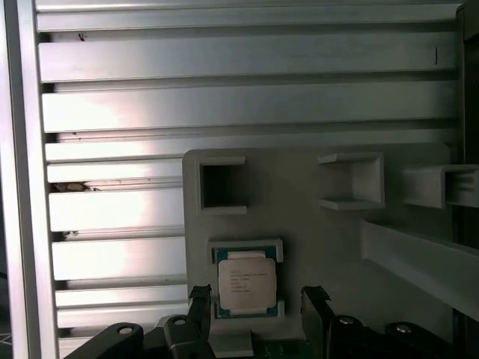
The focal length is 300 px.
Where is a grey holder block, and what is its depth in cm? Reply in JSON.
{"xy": [367, 164], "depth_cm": 21.0}
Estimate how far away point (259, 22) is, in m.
0.236
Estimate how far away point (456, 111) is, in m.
0.240
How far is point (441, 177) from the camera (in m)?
0.199
